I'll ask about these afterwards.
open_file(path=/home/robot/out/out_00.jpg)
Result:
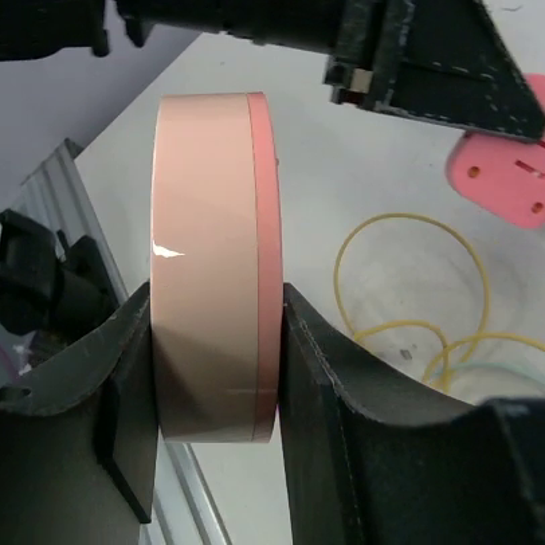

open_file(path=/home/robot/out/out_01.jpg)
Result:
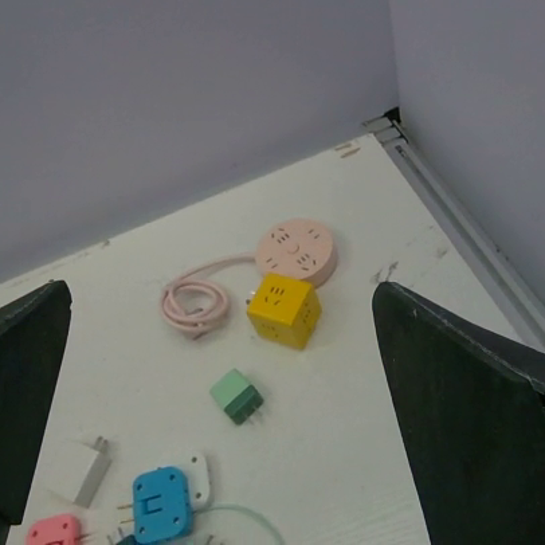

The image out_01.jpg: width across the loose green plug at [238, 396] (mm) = 50
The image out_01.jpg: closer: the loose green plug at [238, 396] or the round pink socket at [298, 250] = loose green plug
